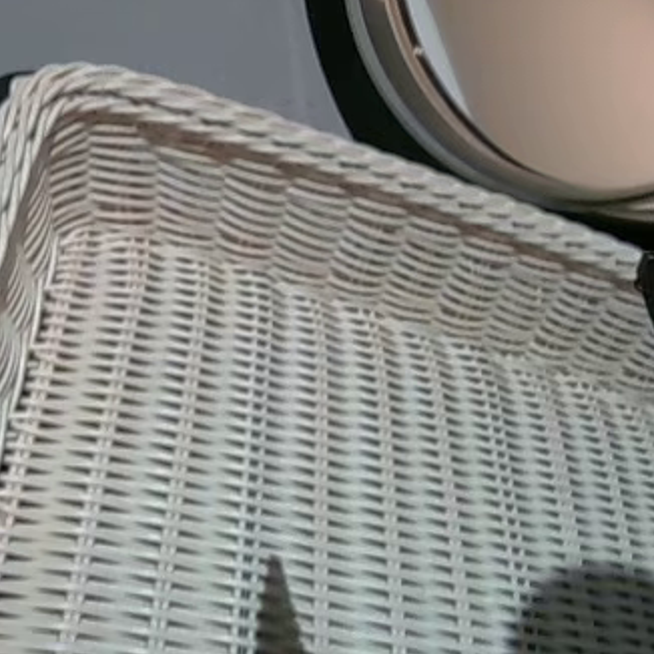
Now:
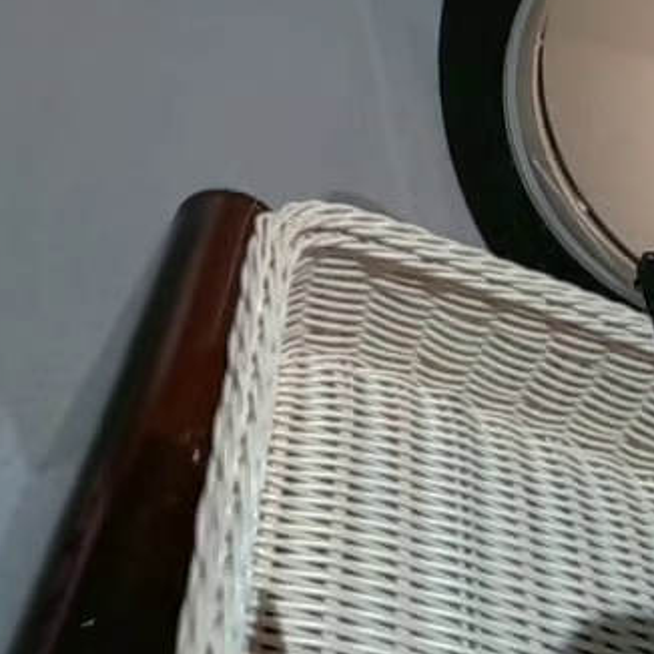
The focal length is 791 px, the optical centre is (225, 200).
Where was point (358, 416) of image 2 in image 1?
[149, 292]
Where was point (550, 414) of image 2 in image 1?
[361, 285]
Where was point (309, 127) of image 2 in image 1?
[207, 45]
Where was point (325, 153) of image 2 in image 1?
[223, 70]
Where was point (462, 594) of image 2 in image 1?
[247, 463]
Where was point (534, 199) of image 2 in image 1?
[378, 83]
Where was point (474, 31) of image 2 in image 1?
out of view
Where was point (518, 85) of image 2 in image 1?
out of view
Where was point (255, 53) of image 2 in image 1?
out of view
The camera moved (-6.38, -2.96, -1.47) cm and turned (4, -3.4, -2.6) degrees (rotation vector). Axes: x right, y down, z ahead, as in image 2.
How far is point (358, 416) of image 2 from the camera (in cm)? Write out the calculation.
In image 1: (149, 292)
Lens distortion: small
With the camera's turn undone = (149, 292) rotated by (-4, 3.4, 2.6) degrees = (190, 346)
Shift in x = 190 − 358 = -168 px
Pixels from centre = 190 − 225 = -35 px
Depth = (focal length × move right − pixels from centre × move ahead) ÷ shift = (791 × (-6.38) − (-35) × (-1.47)) ÷ (-168) = (-5046.58 − 51.45) ÷ (-168) = -5098.03 ÷ (-168) = 30.3 cm
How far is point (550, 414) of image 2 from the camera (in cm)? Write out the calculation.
In image 1: (361, 285)
Lens distortion: small
With the camera's turn undone = (361, 285) rotated by (-4, 3.4, 2.6) degrees = (406, 350)
Shift in x = 406 − 550 = -144 px
Pixels from centre = 406 − 225 = 181 px
Depth = (focal length × move right − pixels from centre × move ahead) ÷ shift = (791 × (-6.38) − 181 × (-1.47)) ÷ (-144) = (-5046.58 − (-266.07)) ÷ (-144) = -4780.51 ÷ (-144) = 33.2 cm
